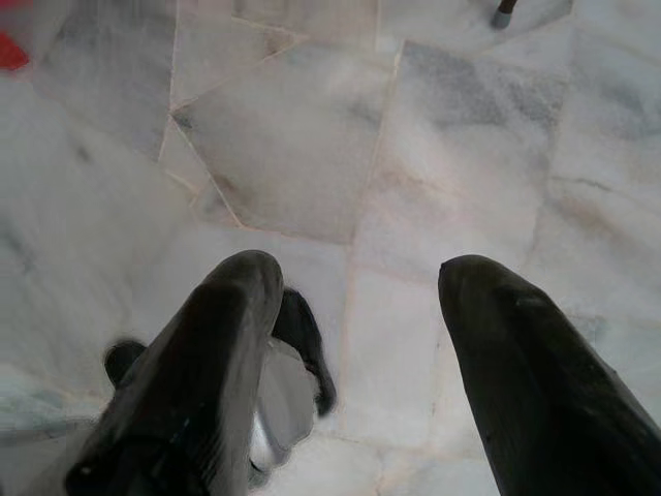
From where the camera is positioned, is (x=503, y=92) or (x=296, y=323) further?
(x=503, y=92)

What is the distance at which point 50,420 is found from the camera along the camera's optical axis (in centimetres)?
63.1

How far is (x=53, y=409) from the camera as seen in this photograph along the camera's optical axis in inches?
24.83

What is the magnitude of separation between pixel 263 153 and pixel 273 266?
21.99 inches

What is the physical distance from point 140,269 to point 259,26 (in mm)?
423

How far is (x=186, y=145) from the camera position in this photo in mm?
643

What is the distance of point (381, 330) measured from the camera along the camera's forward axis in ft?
2.097

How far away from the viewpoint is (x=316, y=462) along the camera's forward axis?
632 millimetres

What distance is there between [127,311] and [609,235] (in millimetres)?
764

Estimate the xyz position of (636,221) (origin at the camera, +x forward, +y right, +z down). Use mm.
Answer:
(655, 488, -35)

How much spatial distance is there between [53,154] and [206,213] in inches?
10.00

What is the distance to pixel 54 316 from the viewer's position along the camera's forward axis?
24.96 inches

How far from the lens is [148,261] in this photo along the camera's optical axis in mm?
638

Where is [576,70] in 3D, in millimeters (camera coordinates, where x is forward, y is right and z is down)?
(660, 397, -277)

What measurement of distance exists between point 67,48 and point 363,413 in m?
0.729

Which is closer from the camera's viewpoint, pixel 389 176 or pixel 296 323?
pixel 296 323

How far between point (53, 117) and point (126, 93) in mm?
118

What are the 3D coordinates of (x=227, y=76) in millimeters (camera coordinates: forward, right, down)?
(648, -160, -261)

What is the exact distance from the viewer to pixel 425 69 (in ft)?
2.146

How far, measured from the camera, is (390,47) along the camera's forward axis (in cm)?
65.4
